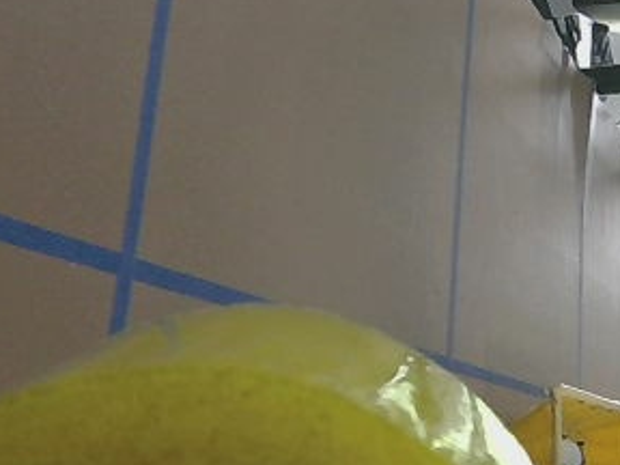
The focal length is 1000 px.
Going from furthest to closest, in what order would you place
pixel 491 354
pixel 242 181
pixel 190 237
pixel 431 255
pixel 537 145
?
pixel 537 145 > pixel 491 354 > pixel 431 255 > pixel 242 181 > pixel 190 237

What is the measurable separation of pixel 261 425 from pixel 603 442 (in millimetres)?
1043

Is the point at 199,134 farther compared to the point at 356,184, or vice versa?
the point at 356,184

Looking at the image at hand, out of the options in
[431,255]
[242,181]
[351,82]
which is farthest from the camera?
[431,255]

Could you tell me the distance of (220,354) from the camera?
0.130 meters

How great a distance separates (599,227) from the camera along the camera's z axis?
1247mm

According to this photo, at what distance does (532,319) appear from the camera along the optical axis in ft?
3.278

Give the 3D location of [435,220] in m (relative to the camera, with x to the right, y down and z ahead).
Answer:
(0.099, -0.009, 0.787)

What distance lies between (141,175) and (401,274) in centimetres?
29.3

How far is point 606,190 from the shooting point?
1275 mm

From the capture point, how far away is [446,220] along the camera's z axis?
2.655 feet

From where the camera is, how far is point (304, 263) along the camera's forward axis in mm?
610

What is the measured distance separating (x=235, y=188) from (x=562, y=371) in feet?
2.128

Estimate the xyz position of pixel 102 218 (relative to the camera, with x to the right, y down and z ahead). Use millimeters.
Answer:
(-90, -7, 458)

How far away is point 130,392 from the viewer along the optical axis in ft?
0.412

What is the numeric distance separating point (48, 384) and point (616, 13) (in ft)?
3.619

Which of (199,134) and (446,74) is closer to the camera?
(199,134)

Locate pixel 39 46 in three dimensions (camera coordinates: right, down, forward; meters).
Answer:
(-0.110, -0.077, 0.427)

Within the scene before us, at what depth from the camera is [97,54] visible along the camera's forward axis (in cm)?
45.5

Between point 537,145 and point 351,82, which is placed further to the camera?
point 537,145

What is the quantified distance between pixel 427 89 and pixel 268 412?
0.677 metres

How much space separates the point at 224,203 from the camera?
0.540 meters

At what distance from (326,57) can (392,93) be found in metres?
0.100
